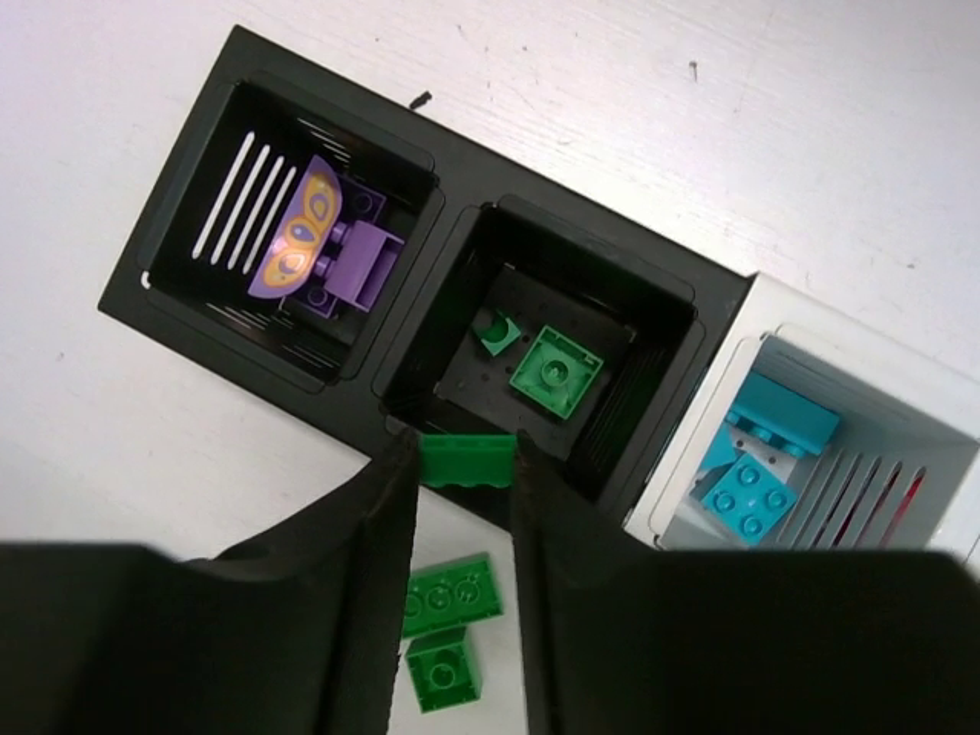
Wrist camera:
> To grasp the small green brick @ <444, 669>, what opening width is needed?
3.4 cm
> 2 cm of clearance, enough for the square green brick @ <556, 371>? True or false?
False
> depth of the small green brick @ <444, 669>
30.8 cm
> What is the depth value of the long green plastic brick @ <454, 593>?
31.7 cm
